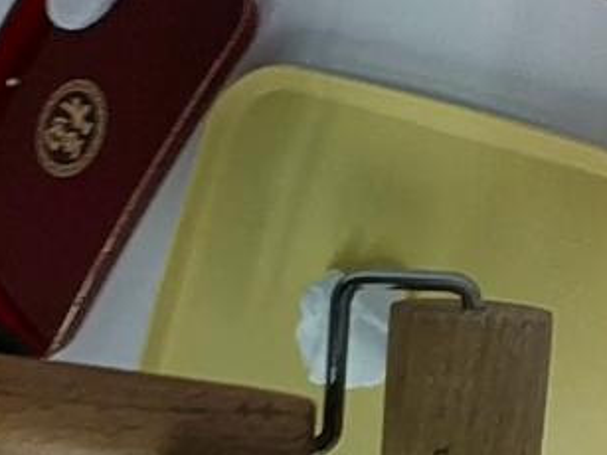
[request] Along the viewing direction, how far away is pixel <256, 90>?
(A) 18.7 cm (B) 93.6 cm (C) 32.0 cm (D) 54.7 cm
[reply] C
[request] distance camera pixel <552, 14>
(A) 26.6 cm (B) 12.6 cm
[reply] A
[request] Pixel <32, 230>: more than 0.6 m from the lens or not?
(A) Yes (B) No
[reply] B
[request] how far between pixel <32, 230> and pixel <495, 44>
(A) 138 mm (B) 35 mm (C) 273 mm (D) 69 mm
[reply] C
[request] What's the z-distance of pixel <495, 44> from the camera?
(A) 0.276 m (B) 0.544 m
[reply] A
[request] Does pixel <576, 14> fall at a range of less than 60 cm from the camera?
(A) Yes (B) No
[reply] A
